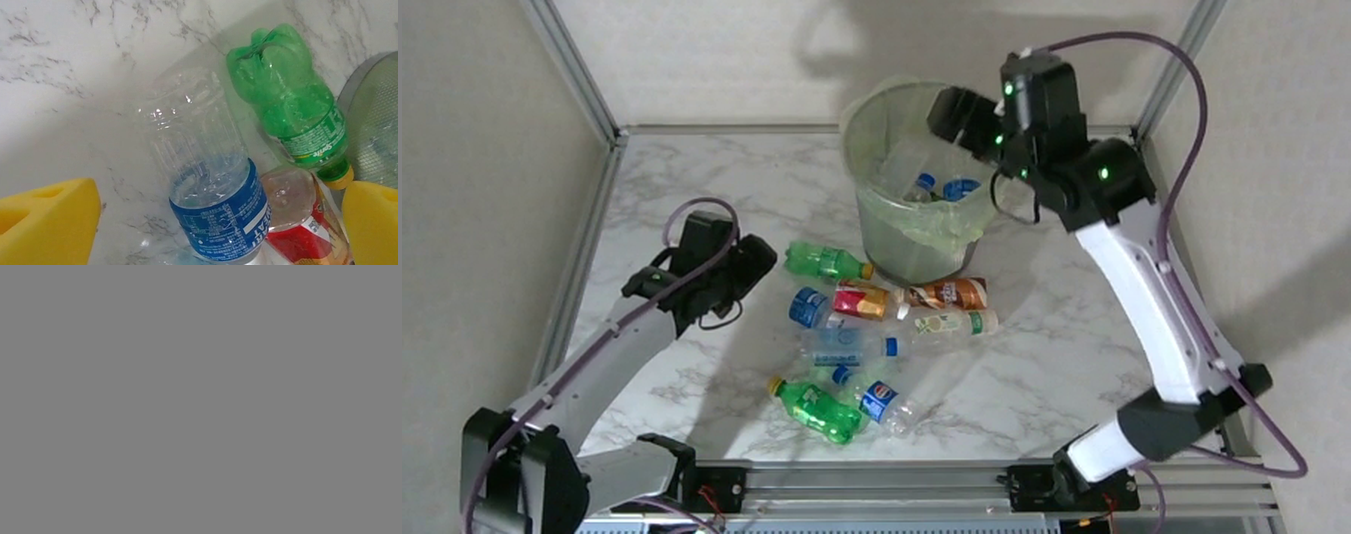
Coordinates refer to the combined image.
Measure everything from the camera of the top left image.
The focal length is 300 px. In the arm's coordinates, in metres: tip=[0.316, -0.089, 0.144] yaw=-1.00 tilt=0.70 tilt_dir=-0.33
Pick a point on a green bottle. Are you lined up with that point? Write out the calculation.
Green bottle: at (292, 103)
Where the gripper would land if lowered straight down: (115, 126)
Offset right in the image ~ 0.111 m
Offset up in the image ~ 0.016 m
Image right, in the arm's axes = (cos(yaw), sin(yaw)) = (cos(-1.00), sin(-1.00)) = (0.540, -0.841)
Image up, in the arm's axes = (-sin(yaw), cos(yaw)) = (0.841, 0.540)
Move = offset right * image right + offset up * image up = 0.111 * (0.540, -0.841) + 0.016 * (0.841, 0.540) = (0.073, -0.085) m
Target = tip + move = (0.316, -0.089) + (0.073, -0.085) = (0.389, -0.174) m
Distance to move = sqrt(0.073**2 + (-0.085)**2) = 0.112 m
Lined up (within 0.02 m)? 0.112 >= 0.02, so no
